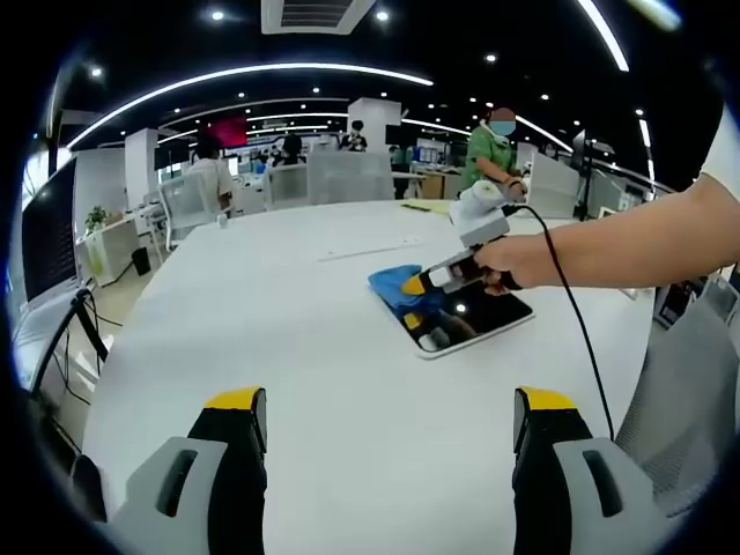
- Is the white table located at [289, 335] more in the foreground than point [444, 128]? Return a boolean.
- True
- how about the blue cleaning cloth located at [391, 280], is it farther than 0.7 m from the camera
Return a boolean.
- False
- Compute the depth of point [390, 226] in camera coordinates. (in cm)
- I'd say 77.6 cm.
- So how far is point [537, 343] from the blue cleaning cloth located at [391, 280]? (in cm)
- Looks like 25.5 cm.
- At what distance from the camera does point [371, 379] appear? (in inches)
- The depth is 10.1 in.
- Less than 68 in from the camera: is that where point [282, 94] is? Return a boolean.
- False
